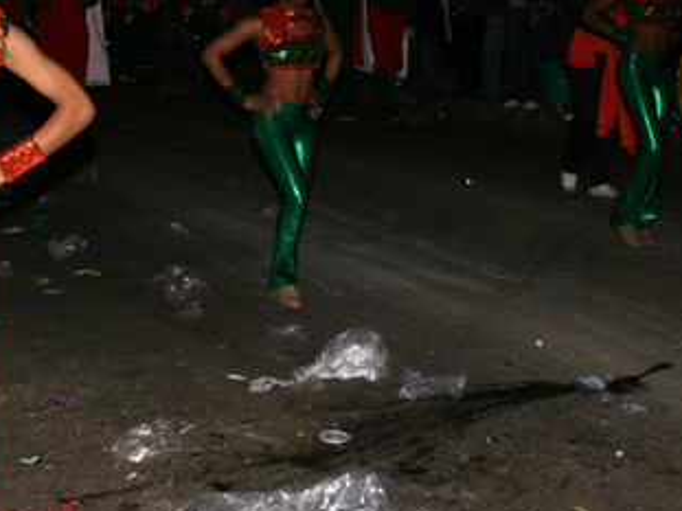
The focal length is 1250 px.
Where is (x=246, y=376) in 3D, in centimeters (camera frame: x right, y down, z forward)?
(-45, 58, 596)

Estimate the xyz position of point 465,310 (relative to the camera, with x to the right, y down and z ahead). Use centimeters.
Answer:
(70, 31, 698)

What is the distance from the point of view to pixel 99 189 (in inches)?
421

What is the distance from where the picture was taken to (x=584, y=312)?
269 inches

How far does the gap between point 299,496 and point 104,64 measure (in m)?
14.7

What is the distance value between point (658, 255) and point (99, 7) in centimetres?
1190

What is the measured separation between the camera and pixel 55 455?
5021 mm

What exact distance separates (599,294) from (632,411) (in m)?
1.85

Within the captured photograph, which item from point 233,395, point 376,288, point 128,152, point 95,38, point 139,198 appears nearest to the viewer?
point 233,395

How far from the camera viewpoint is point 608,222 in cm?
897

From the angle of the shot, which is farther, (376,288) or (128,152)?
(128,152)

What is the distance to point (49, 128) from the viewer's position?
392 cm

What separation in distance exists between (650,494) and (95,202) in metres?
6.59

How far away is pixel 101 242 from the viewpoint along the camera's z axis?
350 inches

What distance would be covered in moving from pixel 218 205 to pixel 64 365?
4003 millimetres

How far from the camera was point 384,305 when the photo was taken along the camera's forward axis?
709 cm

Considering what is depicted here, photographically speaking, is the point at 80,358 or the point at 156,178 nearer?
the point at 80,358

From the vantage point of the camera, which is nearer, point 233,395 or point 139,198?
point 233,395

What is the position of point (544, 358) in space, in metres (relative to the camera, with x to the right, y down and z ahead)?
(1.00, 0.51, 6.11)

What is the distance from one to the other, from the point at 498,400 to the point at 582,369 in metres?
0.60

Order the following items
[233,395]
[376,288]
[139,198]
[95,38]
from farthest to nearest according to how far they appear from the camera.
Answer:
[95,38] → [139,198] → [376,288] → [233,395]

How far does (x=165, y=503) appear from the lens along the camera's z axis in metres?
4.53

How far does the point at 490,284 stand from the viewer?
24.6 ft
